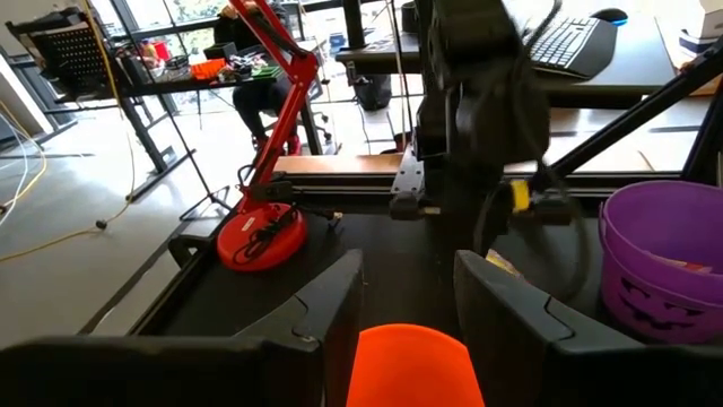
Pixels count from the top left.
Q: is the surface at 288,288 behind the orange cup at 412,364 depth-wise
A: yes
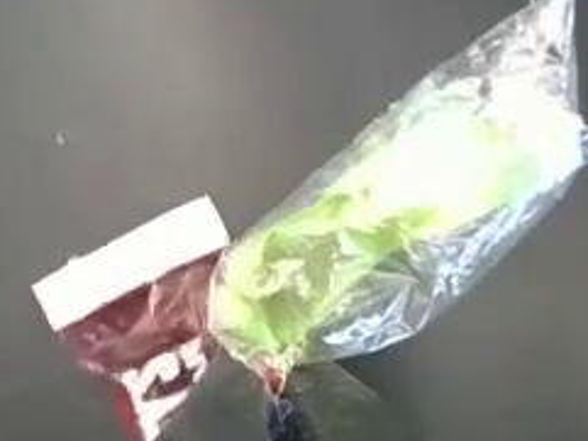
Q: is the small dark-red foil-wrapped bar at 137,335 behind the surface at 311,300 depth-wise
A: yes
